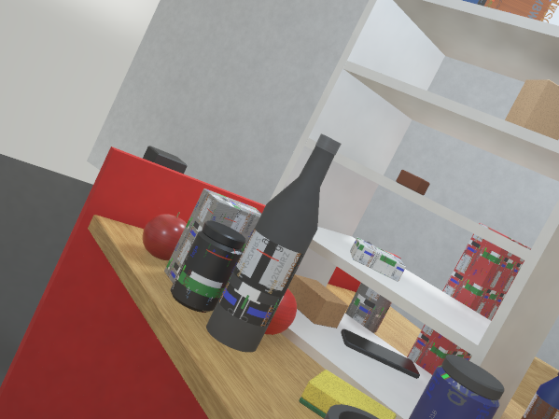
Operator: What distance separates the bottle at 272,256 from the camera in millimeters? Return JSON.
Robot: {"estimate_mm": 761}
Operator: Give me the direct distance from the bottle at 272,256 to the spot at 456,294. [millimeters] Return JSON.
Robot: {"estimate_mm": 448}
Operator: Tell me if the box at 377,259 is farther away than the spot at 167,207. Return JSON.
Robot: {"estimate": false}
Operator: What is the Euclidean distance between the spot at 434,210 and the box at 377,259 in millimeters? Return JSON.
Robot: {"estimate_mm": 146}
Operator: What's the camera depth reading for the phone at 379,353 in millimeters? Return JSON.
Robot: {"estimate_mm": 982}
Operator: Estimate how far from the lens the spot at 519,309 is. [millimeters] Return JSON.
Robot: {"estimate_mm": 746}
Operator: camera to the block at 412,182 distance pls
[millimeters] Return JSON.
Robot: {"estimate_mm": 899}
